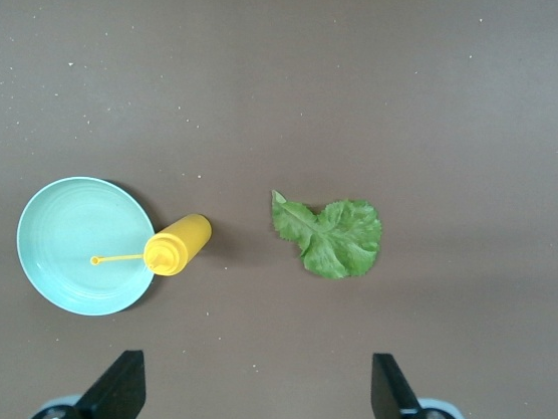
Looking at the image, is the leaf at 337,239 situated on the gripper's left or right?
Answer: right
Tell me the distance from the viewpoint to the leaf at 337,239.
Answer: 54.3cm
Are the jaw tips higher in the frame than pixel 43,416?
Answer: yes
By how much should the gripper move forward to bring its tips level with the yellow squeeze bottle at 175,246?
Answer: 24.2cm
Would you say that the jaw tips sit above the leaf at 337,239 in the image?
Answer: no
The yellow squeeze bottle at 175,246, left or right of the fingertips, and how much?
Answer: left by 10.3cm
